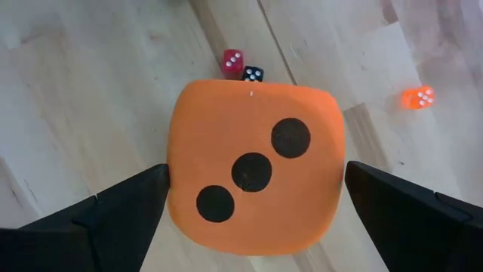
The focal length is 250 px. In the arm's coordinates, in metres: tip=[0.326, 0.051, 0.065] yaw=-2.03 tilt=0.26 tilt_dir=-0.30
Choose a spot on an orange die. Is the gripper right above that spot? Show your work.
Orange die: pixel (256, 177)
Going straight down, the gripper lands at: (264, 177)
Error right in the picture ~ -0.004 m
Error up in the picture ~ 0.000 m
Picture right, in the arm's axes = (cos(yaw), sin(yaw)) = (cos(-2.03), sin(-2.03)) = (-0.443, -0.896)
Picture up, in the arm's axes = (-sin(yaw), cos(yaw)) = (0.896, -0.443)
Move = error right * picture right + error up * picture up = -0.004 * (-0.443, -0.896) + 0.000 * (0.896, -0.443) = (0.002, 0.004) m
Target = tip + move = (0.326, 0.051) + (0.002, 0.004) = (0.328, 0.055) m
Length of the move = sqrt(0.002**2 + 0.004**2) = 0.004 m
Lined up (within 0.02 m)? 0.004 < 0.02, so yes
